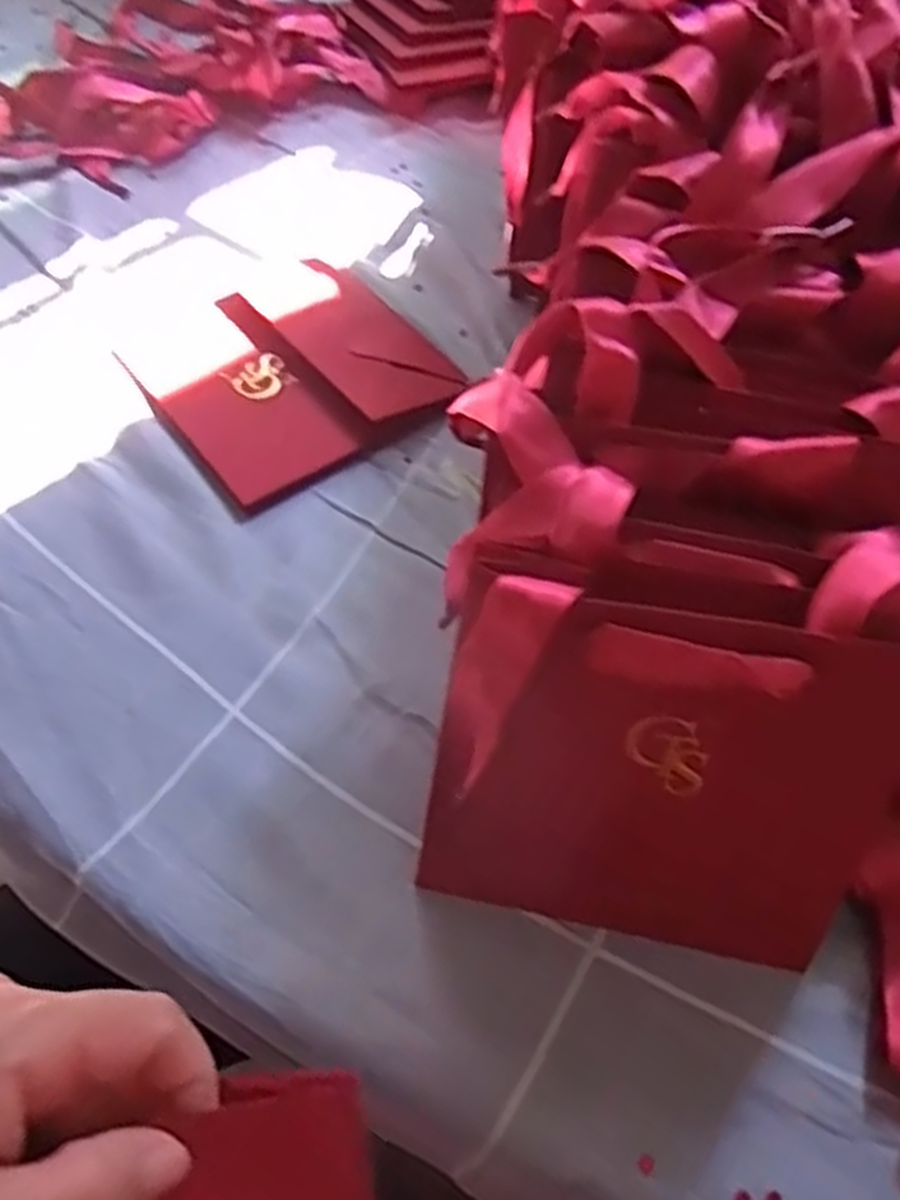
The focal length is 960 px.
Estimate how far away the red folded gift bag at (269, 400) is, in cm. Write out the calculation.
Edge pixels: (176, 436), (391, 307)
Real size ≈ 12.7 cm
Apparent size = √((391 − 176)² + (436 − 307)²) = 251 px
Distance from the camera = focal length × real size / apparent size = 960 × 12.7 / 251 = 48.6 cm
